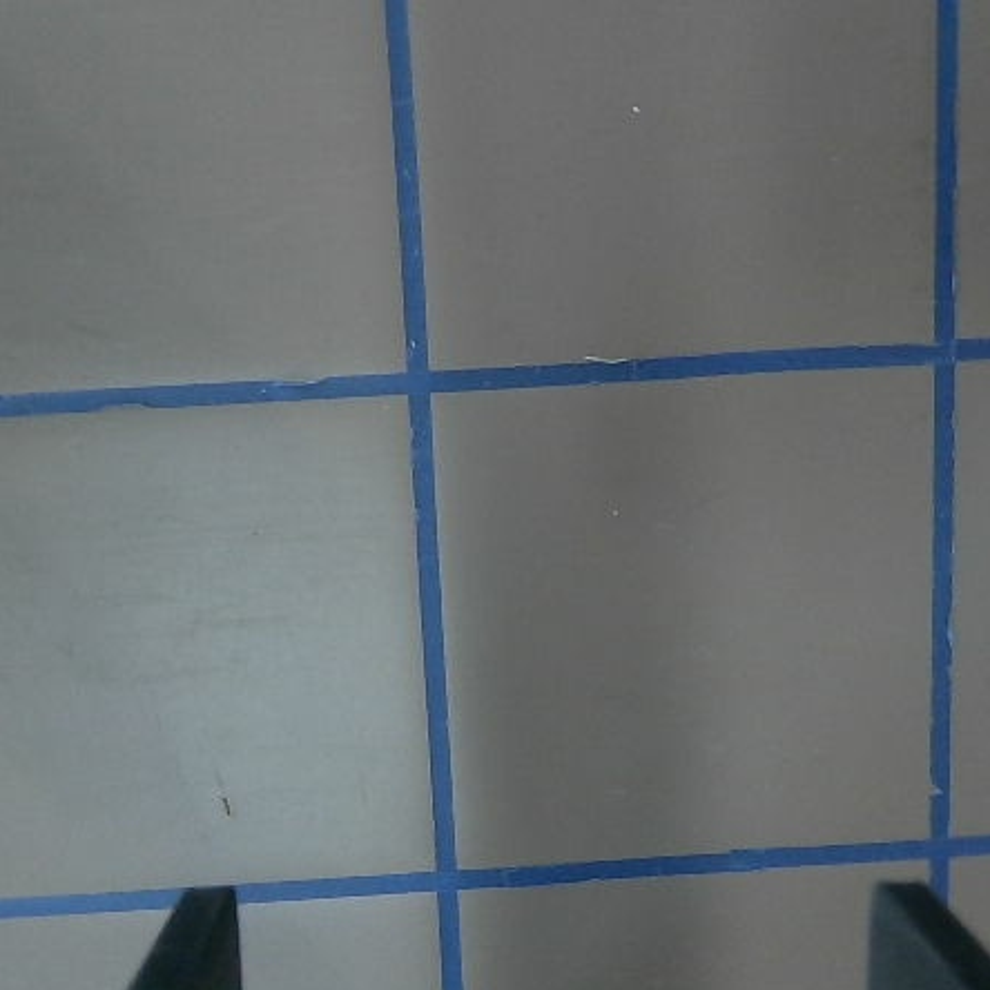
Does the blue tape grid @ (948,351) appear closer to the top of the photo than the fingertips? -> yes
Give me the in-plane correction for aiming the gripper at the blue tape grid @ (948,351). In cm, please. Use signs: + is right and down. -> [20.7, -11.0]
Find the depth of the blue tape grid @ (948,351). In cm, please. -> 47.2
